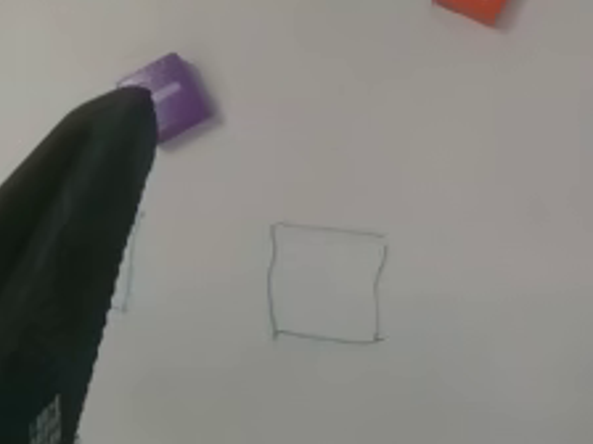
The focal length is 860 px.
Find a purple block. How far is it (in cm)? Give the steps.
Pixel: (178, 88)
Endpoints: (148, 64), (186, 131)
Size in the image = √((186 − 148)² + (131 − 64)²) = 77 px
Actual size ≈ 3.4 cm
Distance = focal length × actual size / size in the image = 860 × 3.4 / 77 = 38.0 cm
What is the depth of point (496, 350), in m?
0.371
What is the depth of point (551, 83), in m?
0.389
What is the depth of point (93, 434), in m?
0.366
